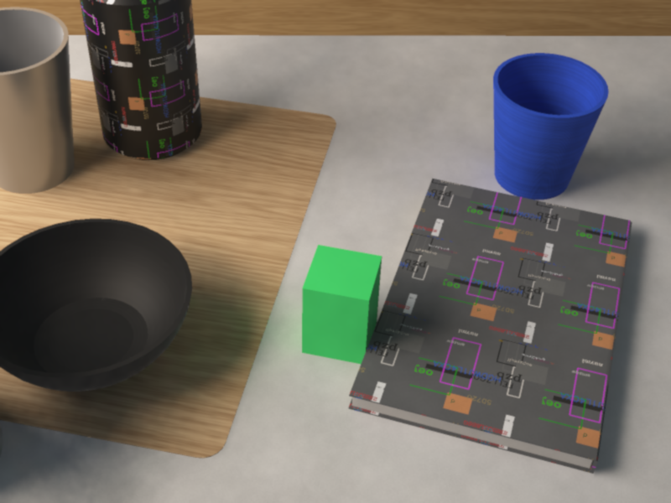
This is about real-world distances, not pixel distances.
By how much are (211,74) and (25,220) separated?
212mm

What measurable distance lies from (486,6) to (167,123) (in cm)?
63.1

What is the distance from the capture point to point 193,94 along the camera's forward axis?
0.70 meters

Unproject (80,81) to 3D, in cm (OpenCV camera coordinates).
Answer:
(-20.3, -13.5, 79.2)

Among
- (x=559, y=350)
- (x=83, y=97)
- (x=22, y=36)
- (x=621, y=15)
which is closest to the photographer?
(x=559, y=350)

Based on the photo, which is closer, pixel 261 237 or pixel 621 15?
pixel 261 237

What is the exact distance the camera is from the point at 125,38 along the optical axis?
0.65m

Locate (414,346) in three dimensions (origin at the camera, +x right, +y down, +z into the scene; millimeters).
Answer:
(46, 56, 582)

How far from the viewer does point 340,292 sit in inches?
21.79

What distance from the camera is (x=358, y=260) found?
22.55 inches

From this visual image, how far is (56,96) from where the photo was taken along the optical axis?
649 millimetres

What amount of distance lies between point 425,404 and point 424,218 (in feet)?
0.51

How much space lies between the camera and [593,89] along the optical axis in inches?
26.76

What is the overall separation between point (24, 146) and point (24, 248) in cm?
9.5

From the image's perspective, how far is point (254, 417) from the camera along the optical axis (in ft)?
1.83

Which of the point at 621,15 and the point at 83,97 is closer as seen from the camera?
the point at 83,97

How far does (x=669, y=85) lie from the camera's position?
2.655 ft
